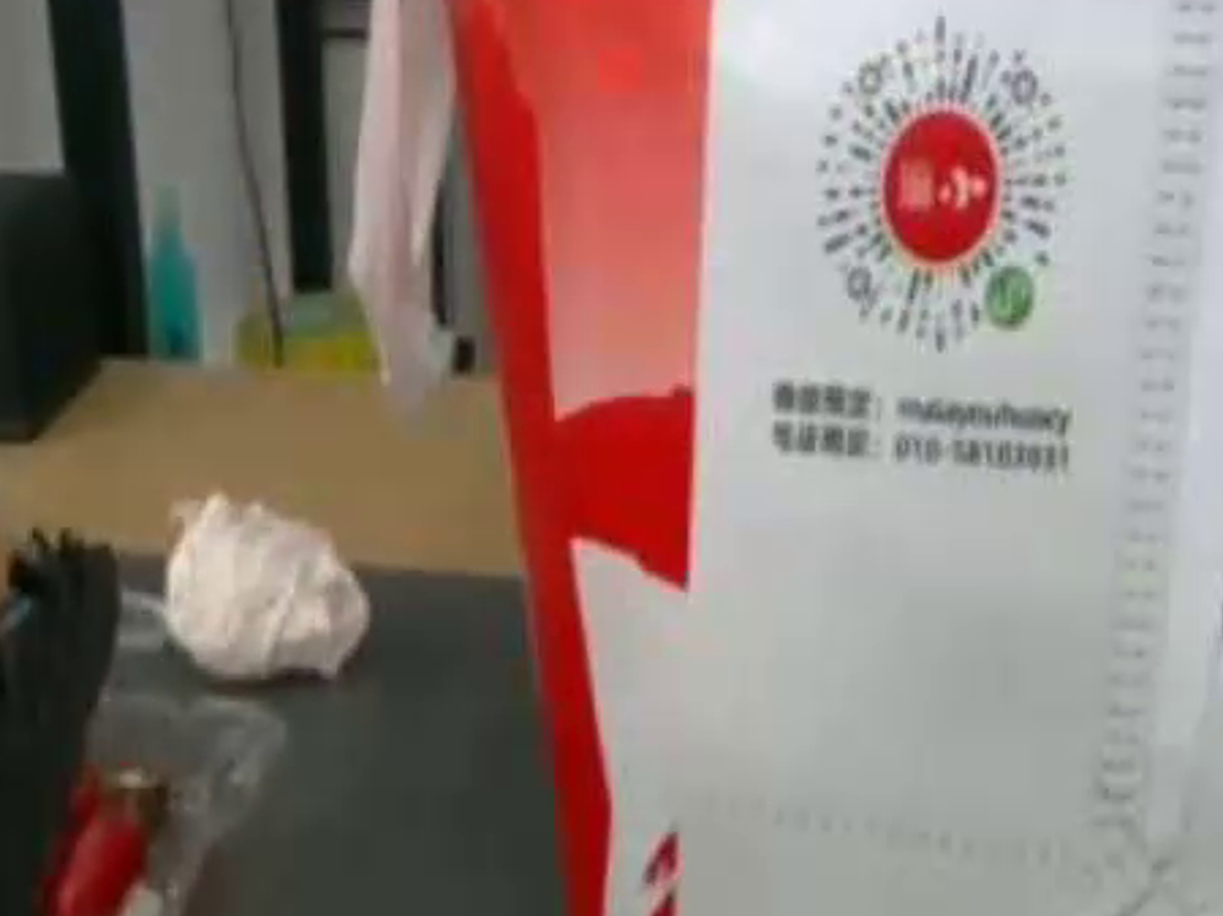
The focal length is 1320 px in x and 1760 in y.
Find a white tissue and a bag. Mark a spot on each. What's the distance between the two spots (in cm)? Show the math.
White tissue: at (259, 588), depth: about 54.4 cm
Bag: at (1129, 107), depth: about 25.1 cm
Offset across the image: about 24.2 cm
Depth offset = 54.4 - 25.1 = 29.3 cm
Straight-line distance = sqrt(offset across the image^2 + depth offset^2) = sqrt(24.2^2 + 29.3^2) = 38.0 cm
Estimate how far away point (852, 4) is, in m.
0.256
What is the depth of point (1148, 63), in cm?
24.9
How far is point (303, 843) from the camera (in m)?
0.475
